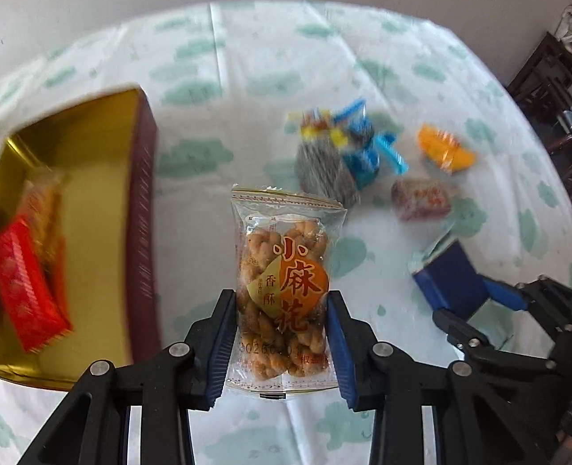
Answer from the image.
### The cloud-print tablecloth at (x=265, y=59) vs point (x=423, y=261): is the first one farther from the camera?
yes

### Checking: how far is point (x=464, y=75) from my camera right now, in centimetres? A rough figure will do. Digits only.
35

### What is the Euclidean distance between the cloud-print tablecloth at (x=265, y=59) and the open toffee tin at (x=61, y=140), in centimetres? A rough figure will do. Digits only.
25

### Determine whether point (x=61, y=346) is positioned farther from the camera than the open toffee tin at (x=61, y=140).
no

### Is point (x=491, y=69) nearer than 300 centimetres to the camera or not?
yes

